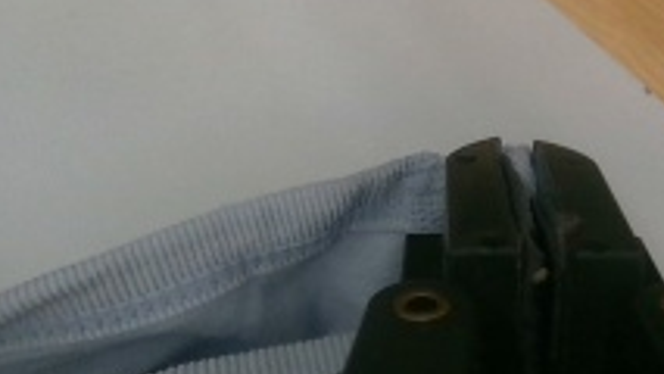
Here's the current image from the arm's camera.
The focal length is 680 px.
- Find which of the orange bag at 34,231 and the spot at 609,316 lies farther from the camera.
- The camera can't see the orange bag from here.
- Give me the range from the camera to the garment at 144,291. A rough figure will do.
- 0.19 metres.
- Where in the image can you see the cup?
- I can't find the cup in this picture.
- In this picture, how far from the camera is the spot at 4,51? A rough figure will do.
- 0.27 metres.
